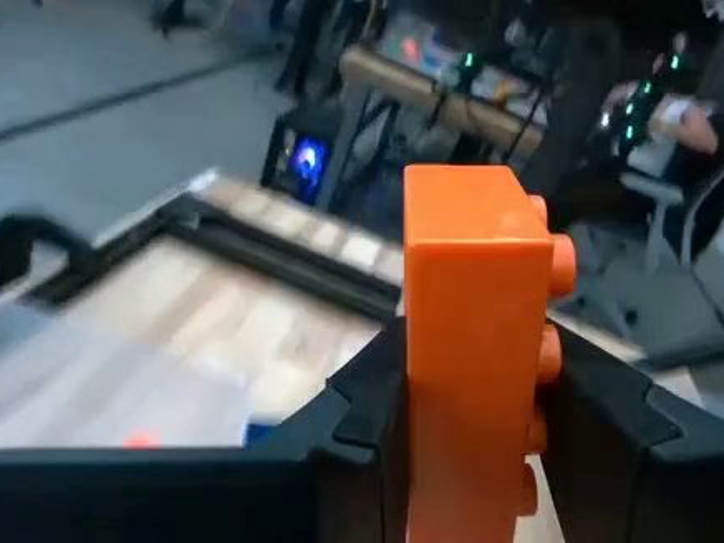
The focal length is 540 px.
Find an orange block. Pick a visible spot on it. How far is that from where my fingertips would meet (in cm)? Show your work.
Where the fingertips would meet: pixel (468, 344), depth ≈ 11.0 cm
Orange block: pixel (477, 239), depth ≈ 7.0 cm
Forward = object depth - fingertip depth = 7.0 - 11.0 = -4.0 cm
Right of the fingertips ≈ -0.2 cm
Down from the fingertips ≈ -2.1 cm
Total distance = √(forward² + right² + down²) = √((-4.0)² + (-0.2)² + (-2.1)²) = 4.5 cm
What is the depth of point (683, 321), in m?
2.894
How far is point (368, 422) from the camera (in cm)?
6.4
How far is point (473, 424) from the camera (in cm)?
8.1
